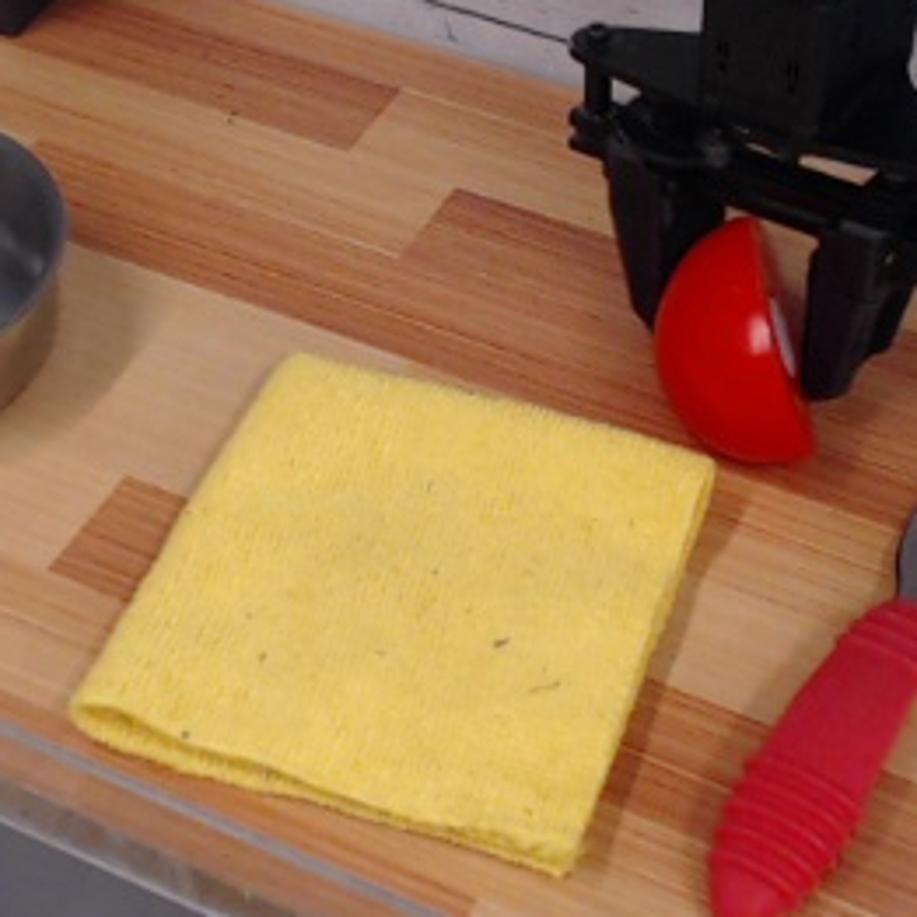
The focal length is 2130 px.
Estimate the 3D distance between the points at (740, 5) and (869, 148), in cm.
4.0
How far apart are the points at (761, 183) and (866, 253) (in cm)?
3.2
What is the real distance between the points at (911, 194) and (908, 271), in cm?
2.0
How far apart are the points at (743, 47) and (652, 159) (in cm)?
4.0
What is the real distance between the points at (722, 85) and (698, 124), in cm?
3.3
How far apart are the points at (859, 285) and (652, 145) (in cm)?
5.6
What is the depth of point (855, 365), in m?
0.465
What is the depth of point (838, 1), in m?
0.424
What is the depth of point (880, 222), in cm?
44.2
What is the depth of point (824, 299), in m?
0.457
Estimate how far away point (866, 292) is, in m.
0.449
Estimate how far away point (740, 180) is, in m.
0.466
